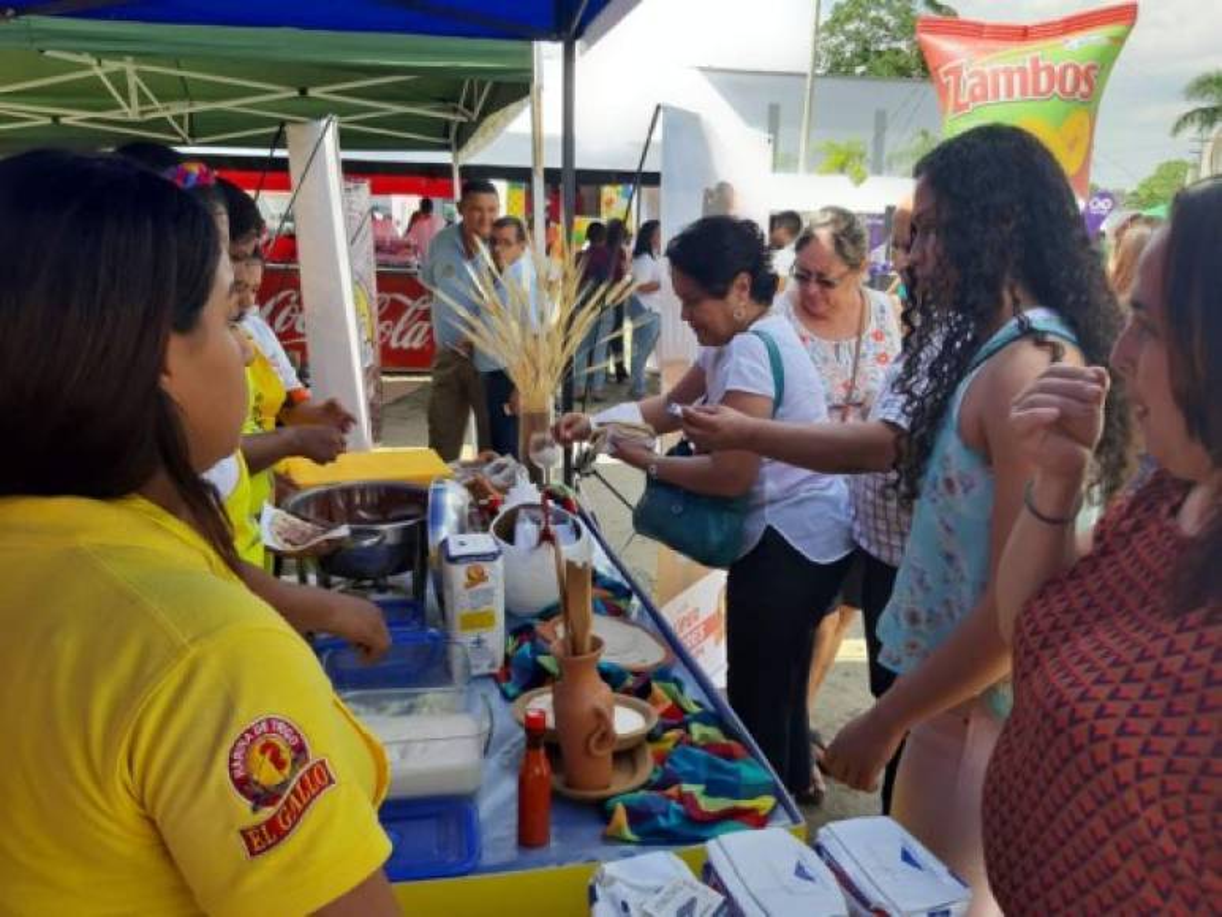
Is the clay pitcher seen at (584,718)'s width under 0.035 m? no
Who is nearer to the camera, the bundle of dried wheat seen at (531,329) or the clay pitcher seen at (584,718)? the clay pitcher
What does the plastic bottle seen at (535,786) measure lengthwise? about 0.2 m
